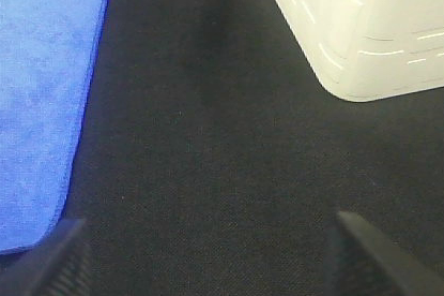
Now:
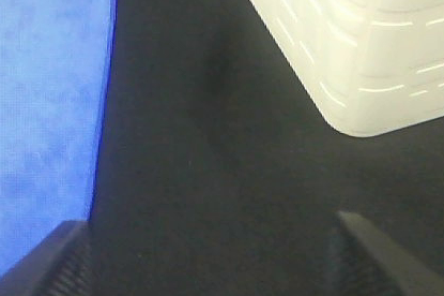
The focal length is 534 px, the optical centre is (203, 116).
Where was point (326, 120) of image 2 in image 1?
[321, 82]
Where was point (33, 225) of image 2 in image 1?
[17, 162]
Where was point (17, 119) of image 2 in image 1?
[6, 57]
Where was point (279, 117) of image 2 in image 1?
[274, 77]
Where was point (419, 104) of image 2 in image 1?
[416, 73]
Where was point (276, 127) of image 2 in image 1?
[270, 86]
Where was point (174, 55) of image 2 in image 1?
[172, 7]
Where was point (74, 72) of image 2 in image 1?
[68, 15]
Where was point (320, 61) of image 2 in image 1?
[321, 21]
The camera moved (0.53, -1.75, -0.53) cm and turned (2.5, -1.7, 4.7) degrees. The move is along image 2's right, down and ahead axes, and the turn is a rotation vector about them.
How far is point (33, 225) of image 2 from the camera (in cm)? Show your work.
Same point in image 1: (17, 162)
Lens distortion: small
With the camera's turn undone = (17, 162) rotated by (-2.5, 1.7, -4.7) degrees = (39, 199)
Parallax in y = 199 − 225 = -26 px
Pixels from centre = 199 − 116 = 83 px
Depth = (focal length × move down − pixels from centre × move ahead) ÷ parallax = (534 × (-1.75) − 83 × (-0.53)) ÷ (-26) = (-934.5 − (-43.99)) ÷ (-26) = -890.51 ÷ (-26) = 34.3 cm
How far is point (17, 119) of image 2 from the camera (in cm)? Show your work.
Same point in image 1: (6, 57)
Lens distortion: small
With the camera's turn undone = (6, 57) rotated by (-2.5, 1.7, -4.7) degrees = (21, 96)
Parallax in y = 96 − 119 = -23 px
Pixels from centre = 96 − 116 = -20 px
Depth = (focal length × move down − pixels from centre × move ahead) ÷ parallax = (534 × (-1.75) − (-20) × (-0.53)) ÷ (-23) = (-934.5 − 10.6) ÷ (-23) = -945.1 ÷ (-23) = 41.1 cm
